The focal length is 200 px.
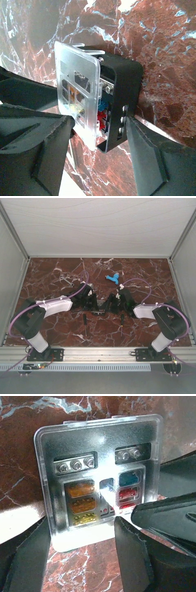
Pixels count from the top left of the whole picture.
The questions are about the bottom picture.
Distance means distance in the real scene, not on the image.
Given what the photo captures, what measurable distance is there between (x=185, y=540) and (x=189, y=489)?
0.062 metres

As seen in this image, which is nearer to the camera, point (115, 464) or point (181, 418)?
point (115, 464)

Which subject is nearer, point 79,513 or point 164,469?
point 79,513

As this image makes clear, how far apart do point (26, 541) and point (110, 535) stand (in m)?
0.085

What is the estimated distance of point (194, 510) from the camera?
0.414ft

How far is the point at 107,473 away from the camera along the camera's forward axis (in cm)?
14.1

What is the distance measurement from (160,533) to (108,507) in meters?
0.041

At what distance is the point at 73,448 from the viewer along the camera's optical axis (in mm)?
123

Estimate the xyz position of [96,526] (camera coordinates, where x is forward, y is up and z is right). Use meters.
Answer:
(0.154, -0.025, -0.002)

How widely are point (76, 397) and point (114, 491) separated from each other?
7.5 centimetres

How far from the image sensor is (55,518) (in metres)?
0.135

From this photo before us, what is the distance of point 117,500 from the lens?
6.06 inches

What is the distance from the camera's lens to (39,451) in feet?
0.382

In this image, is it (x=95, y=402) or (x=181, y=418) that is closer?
(x=95, y=402)

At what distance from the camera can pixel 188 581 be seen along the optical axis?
0.050 metres

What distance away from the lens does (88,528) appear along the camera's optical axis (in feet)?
0.499

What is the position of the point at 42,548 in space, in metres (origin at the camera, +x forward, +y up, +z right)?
(0.109, -0.030, -0.030)
